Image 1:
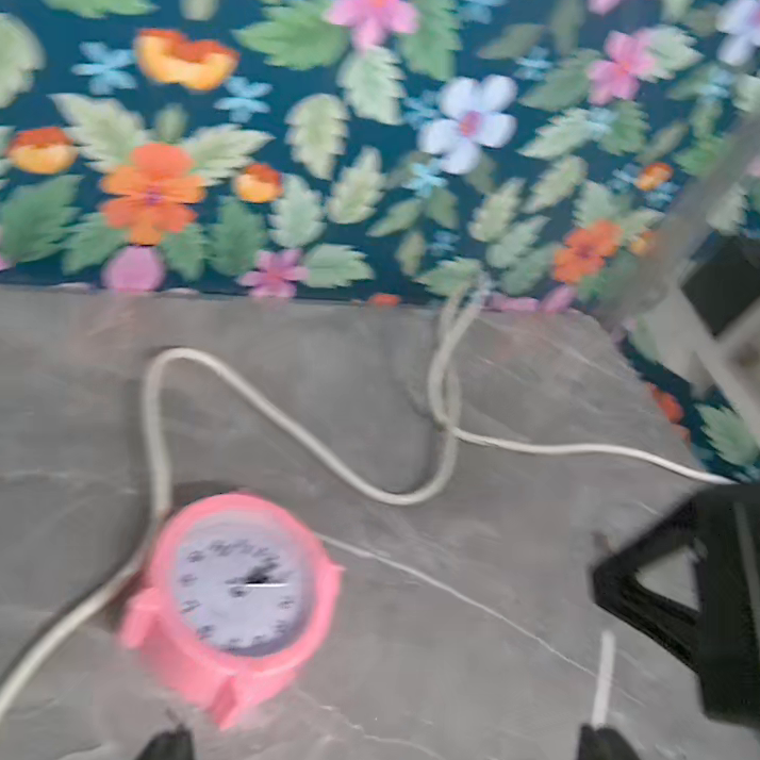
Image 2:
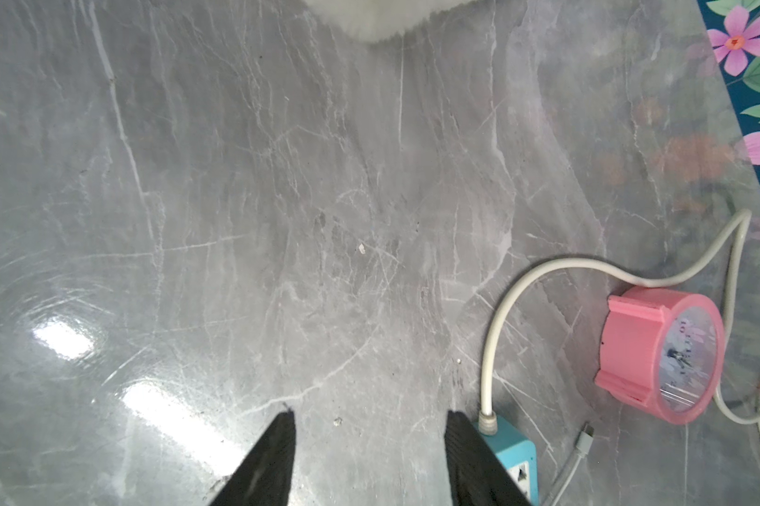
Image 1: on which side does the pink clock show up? Left
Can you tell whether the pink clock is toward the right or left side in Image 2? Right
